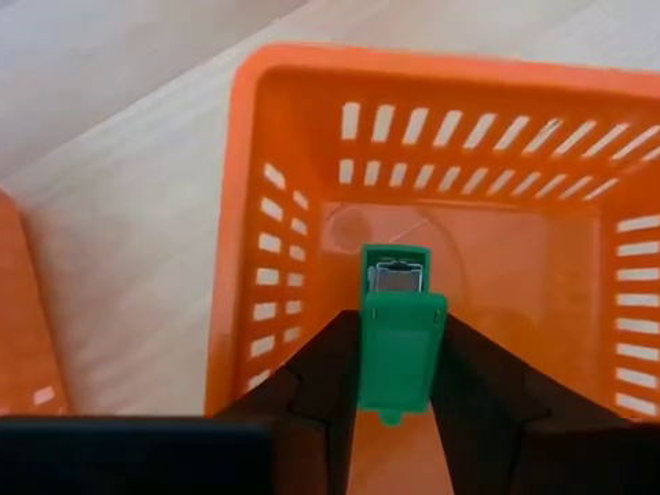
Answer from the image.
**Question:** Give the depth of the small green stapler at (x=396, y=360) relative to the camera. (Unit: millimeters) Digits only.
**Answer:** 93

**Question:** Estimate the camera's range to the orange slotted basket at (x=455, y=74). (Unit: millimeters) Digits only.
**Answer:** 79

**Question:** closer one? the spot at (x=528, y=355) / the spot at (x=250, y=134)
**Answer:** spot at (x=250, y=134)

